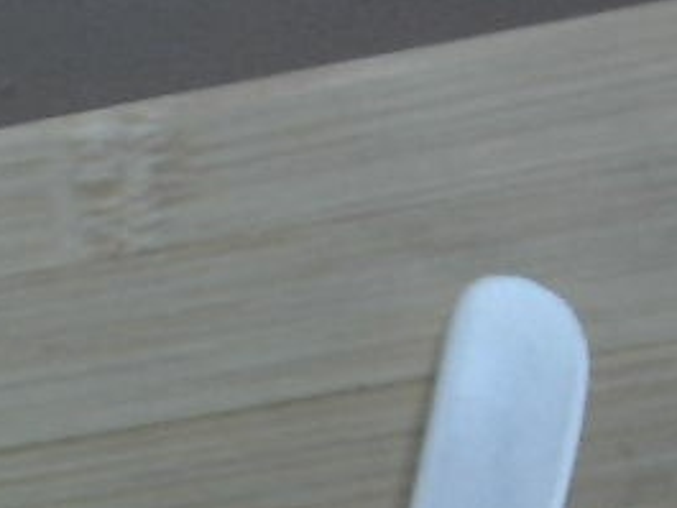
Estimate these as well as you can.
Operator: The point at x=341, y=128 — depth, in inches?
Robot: Somewhere near 6.0 inches.
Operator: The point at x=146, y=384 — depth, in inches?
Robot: Somewhere near 6.0 inches.
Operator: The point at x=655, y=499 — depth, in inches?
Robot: Somewhere near 6.3 inches.
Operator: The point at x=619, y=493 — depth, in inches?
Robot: Somewhere near 6.3 inches.
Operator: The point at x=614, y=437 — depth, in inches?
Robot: Somewhere near 6.2 inches.
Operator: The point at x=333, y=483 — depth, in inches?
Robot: Somewhere near 6.1 inches.
